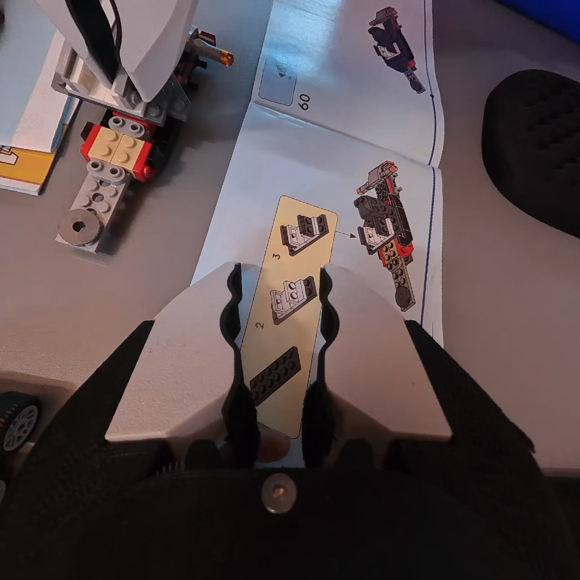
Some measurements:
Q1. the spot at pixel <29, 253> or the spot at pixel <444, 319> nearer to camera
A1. the spot at pixel <29, 253>

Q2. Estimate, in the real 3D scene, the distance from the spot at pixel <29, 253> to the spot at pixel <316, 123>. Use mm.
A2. approximately 165 mm

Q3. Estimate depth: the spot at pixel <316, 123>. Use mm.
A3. approximately 182 mm

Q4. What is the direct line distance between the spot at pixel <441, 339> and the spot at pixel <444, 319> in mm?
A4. approximately 12 mm

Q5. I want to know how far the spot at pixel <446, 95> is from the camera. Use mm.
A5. approximately 218 mm

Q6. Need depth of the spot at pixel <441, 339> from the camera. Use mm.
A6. approximately 162 mm

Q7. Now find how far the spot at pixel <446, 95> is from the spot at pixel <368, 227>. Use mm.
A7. approximately 134 mm

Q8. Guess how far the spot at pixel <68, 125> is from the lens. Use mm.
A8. approximately 146 mm

